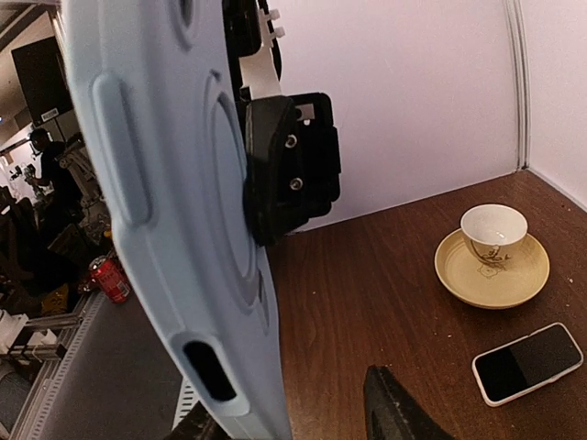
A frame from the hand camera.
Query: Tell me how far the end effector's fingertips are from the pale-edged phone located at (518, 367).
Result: 36.2 cm
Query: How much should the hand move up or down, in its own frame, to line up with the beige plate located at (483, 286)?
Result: Down 18.2 cm
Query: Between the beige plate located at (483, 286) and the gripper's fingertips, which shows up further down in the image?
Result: The gripper's fingertips
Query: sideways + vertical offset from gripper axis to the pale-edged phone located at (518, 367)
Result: Right 27.3 cm; down 20.0 cm
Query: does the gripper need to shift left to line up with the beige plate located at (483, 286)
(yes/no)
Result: No
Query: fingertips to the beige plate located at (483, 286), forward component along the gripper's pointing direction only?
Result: 28.4 cm
